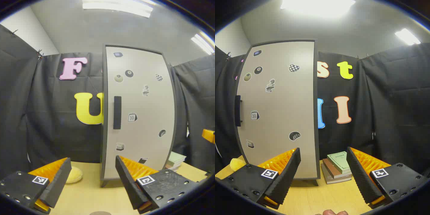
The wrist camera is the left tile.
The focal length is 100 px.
closer one? the spot at pixel x=70, y=104 / the tall cabinet seen at x=139, y=114
1: the spot at pixel x=70, y=104 2: the tall cabinet seen at x=139, y=114
Answer: 2
I'd like the distance from the camera to the black vertical handle seen at x=117, y=112.
1: 194mm 2: 376mm
Answer: 2
Length of the straight line joining the tall cabinet seen at x=139, y=114 and the spot at pixel x=83, y=137?
1: 599mm 2: 1188mm 3: 2354mm 4: 302mm
Answer: 1
Judging from the image, how far is the black vertical handle seen at x=117, y=112 from the spot at pixel x=23, y=57?
1: 2181mm 2: 1140mm 3: 4174mm 4: 7987mm
Answer: 2
How much farther off is the spot at pixel x=83, y=137 than the spot at pixel x=124, y=52?
1: 694mm 2: 380mm
Answer: 2
Checking: how far is the spot at pixel x=68, y=73 from my camera right now?
1: 929mm 2: 3728mm 3: 7466mm 4: 1861mm
Answer: 1
